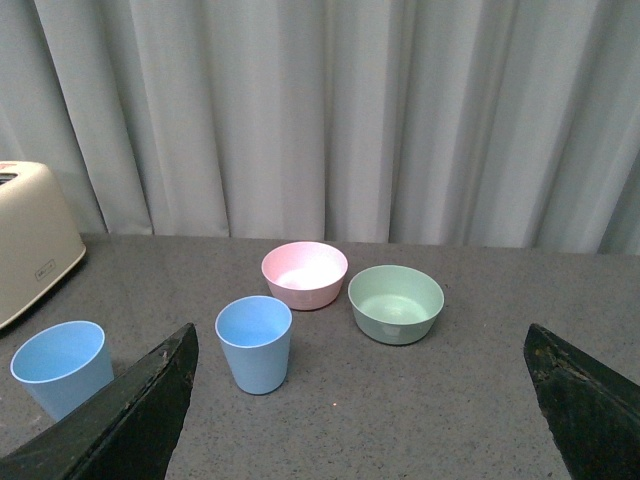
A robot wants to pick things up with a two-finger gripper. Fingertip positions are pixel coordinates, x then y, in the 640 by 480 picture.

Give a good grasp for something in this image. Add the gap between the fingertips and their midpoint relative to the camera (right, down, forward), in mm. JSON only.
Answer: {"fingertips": [[212, 345], [298, 332]], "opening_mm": 90, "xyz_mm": [-68, 99, 419]}

